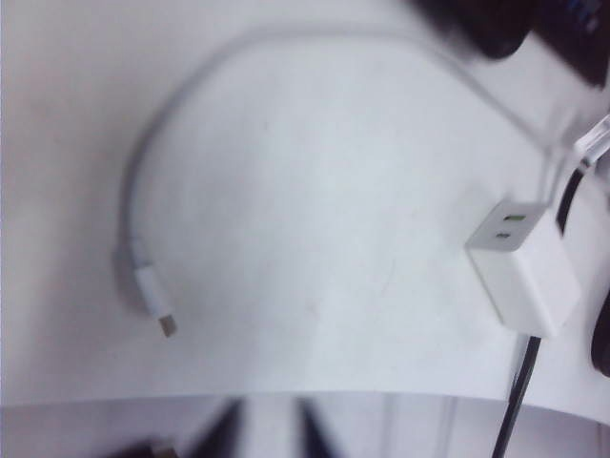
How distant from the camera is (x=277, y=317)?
0.18 m

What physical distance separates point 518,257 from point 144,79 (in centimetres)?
19.5

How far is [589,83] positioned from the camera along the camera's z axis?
12.67 inches

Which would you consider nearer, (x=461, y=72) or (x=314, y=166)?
(x=314, y=166)

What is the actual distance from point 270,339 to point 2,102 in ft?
0.41

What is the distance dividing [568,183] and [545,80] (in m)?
0.07

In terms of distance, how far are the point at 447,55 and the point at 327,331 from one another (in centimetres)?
16.4

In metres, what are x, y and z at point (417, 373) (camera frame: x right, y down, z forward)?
(0.056, 0.077, 0.232)

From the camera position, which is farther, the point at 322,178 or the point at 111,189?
the point at 322,178

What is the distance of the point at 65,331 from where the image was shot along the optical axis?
0.14m

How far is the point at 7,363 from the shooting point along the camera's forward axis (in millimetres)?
133

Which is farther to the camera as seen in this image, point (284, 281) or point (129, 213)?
point (284, 281)

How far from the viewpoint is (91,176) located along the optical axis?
0.14 m

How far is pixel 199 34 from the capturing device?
16.7 cm

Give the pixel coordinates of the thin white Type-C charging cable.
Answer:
[146, 282]

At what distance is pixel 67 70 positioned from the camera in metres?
0.14

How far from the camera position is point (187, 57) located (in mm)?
164

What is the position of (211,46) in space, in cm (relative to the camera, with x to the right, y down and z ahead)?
(-4.0, -7.1, 16.9)
